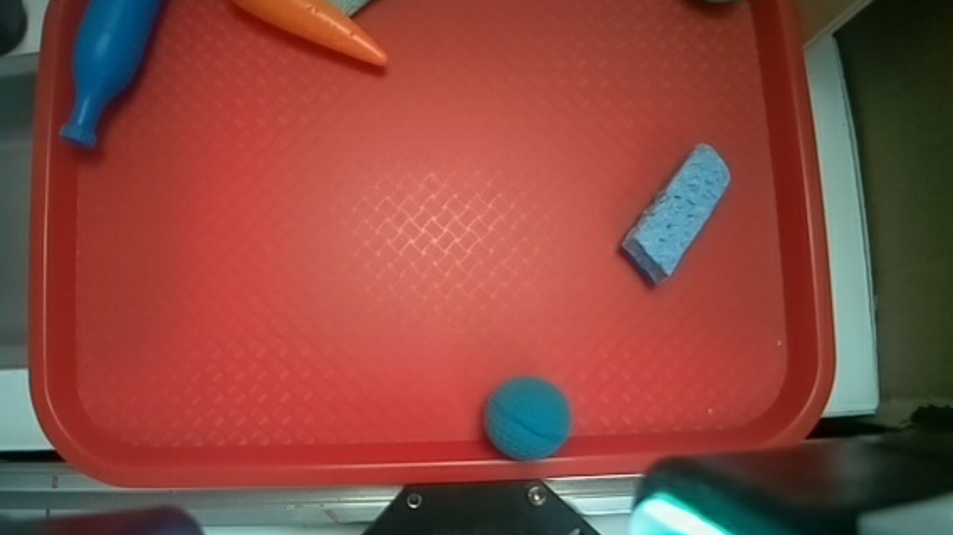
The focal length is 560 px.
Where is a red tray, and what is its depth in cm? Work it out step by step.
Position in the image: (430, 421)
Edges: (32, 211), (821, 211)
Size in the image = 821 − 32 = 789 px
Physical size ≈ 40.8 cm
Distance from the camera = focal length × physical size / size in the image = 560 × 40.8 / 789 = 29.0 cm
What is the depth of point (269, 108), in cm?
28.9
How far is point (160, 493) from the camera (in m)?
0.28
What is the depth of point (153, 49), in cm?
28.8
